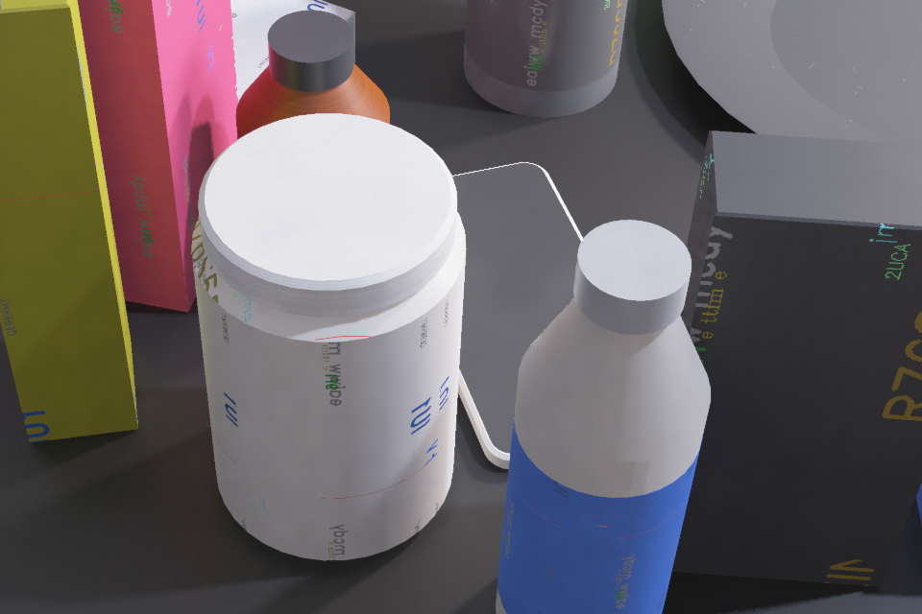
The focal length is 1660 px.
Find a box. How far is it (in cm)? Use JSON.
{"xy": [805, 357], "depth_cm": 48.5}
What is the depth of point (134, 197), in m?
0.602
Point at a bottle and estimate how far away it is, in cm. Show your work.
Location: (605, 435)
Edges: (514, 411), (703, 430)
Span in pixels = √((703 - 514)² + (430 - 411)²) = 190 px
Real span ≈ 5.3 cm
Depth = focal length × real span / span in pixels = 1660 × 5.3 / 190 = 46.3 cm
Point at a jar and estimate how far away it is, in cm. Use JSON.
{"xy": [330, 332], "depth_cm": 48.0}
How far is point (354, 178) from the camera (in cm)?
49.8
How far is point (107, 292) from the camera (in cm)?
54.9
